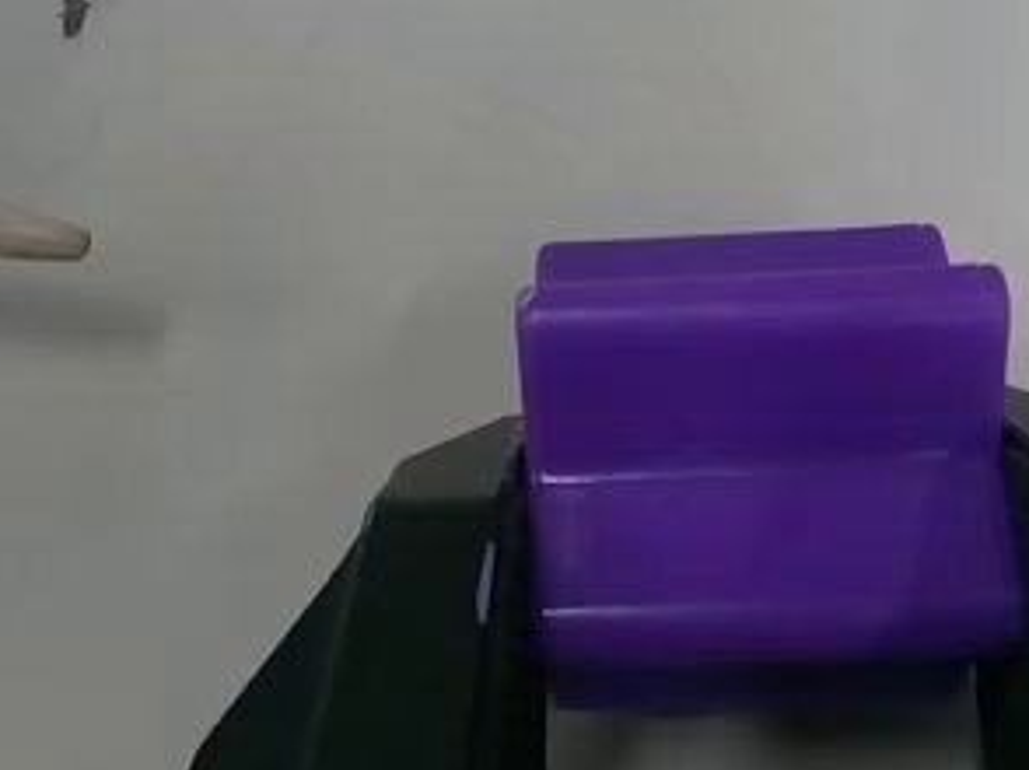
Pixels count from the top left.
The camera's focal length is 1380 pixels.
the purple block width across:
3 centimetres
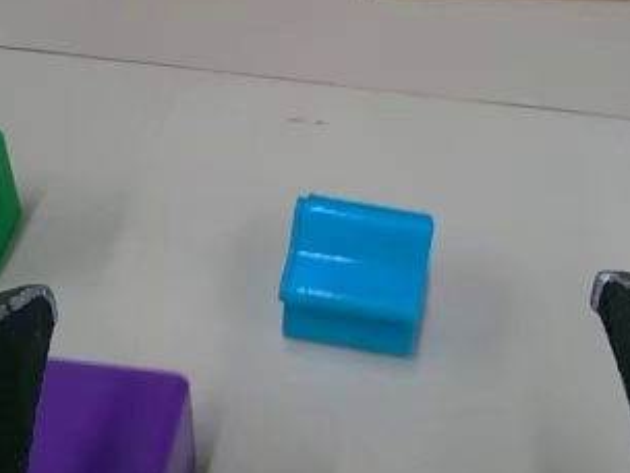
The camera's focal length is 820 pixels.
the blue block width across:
3 centimetres
